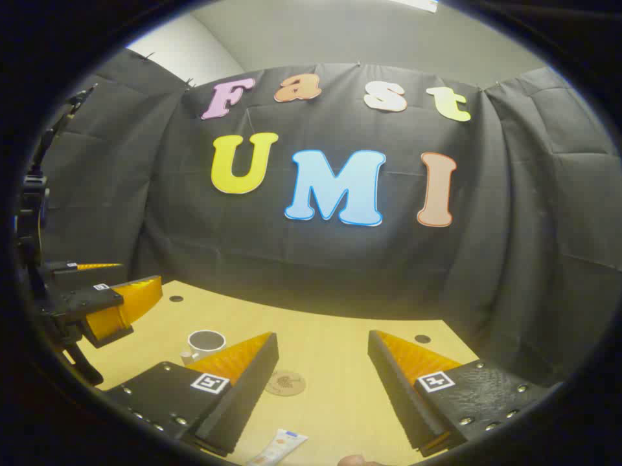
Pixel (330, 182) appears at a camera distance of 0.737 m.
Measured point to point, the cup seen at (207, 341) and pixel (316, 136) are 0.839 m apart.
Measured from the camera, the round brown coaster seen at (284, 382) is 0.313 m away.
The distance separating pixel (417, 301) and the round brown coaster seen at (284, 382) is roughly 0.586 m.
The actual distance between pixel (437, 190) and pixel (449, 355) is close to 0.618 m.
